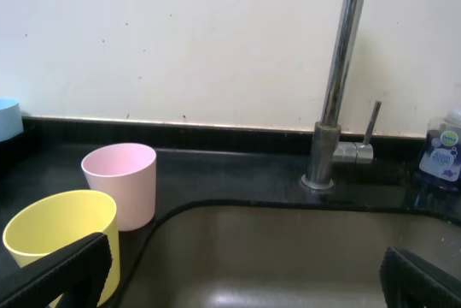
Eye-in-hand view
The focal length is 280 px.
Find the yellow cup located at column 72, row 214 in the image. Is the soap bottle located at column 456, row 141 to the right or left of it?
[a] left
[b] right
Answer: [b] right
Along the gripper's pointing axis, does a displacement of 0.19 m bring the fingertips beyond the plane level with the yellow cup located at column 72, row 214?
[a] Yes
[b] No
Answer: [a] Yes
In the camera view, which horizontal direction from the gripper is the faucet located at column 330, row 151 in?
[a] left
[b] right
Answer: [b] right
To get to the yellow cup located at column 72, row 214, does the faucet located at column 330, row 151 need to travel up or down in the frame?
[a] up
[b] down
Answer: [b] down
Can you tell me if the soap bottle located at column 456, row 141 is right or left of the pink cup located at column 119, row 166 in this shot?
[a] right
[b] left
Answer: [a] right
